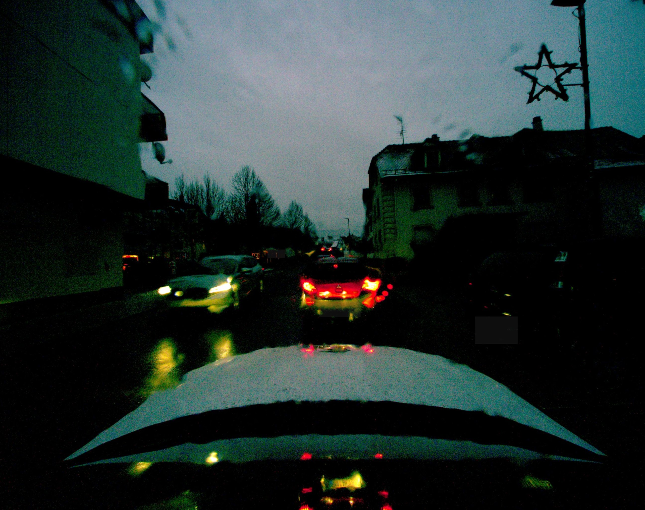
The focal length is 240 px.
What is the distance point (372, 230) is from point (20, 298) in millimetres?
24337

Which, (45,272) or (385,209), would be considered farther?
(385,209)

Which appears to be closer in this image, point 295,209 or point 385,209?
point 385,209

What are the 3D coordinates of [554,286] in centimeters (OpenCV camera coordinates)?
(248, 35, 263)

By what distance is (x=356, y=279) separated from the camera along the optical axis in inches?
198

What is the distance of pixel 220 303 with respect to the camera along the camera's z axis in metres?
6.37

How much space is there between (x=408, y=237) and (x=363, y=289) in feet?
41.5

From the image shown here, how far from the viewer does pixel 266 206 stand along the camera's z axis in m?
33.4

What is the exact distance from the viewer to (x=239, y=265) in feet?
27.8

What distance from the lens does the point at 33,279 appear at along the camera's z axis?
6.24 meters

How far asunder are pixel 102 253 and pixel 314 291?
808 centimetres

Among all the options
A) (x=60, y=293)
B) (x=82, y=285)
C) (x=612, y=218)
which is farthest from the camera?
(x=612, y=218)

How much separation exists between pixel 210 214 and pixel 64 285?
6.79 metres

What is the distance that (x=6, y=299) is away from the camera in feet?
18.7

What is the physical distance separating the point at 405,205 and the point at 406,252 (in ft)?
10.4

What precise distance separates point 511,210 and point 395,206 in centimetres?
753

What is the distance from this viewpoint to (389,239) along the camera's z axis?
16.6 meters

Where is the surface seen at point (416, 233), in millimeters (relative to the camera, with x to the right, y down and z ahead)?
(6158, -1358, 16650)

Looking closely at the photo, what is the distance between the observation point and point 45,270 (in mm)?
6516

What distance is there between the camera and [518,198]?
628 inches

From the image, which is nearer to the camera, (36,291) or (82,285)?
(36,291)

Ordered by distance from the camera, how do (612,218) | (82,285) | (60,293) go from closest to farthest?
(60,293) → (82,285) → (612,218)

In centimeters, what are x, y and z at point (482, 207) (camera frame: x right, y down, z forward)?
(1038, -303, 1611)
